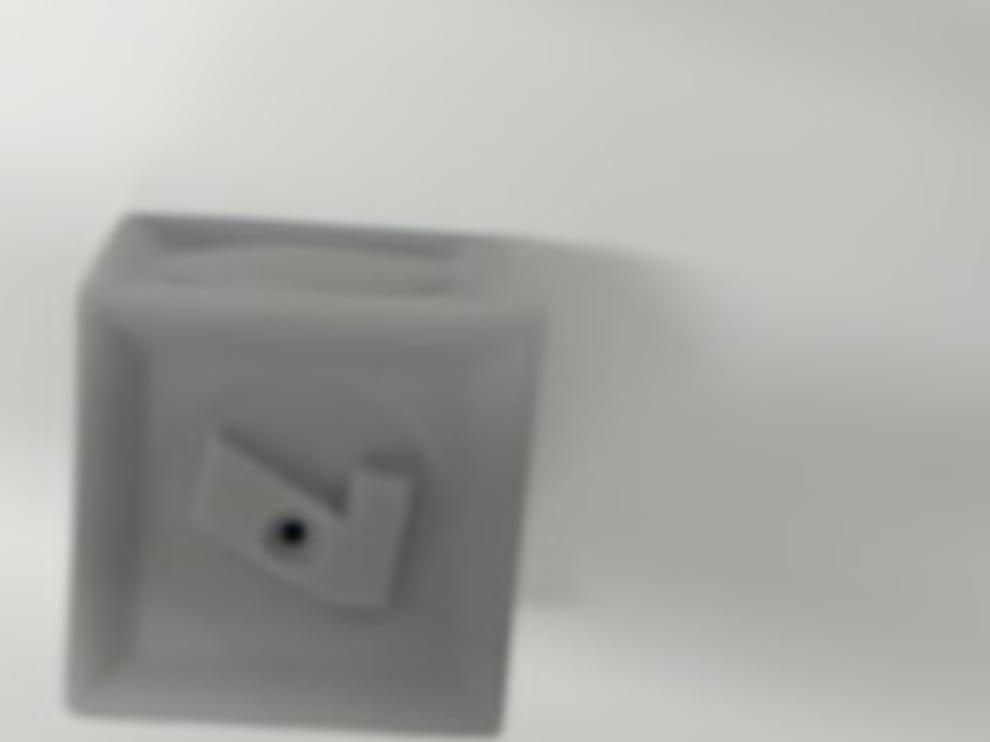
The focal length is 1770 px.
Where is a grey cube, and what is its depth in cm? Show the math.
Location: (306, 439)
Endpoints: (80, 463), (523, 486)
Size in pixels = √((523 - 80)² + (486 - 463)²) = 444 px
Real size ≈ 5.2 cm
Depth = focal length × real size / size in pixels = 1770 × 5.2 / 444 = 20.7 cm
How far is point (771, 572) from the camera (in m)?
0.268
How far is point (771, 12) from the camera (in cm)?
24.5
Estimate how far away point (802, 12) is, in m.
0.245
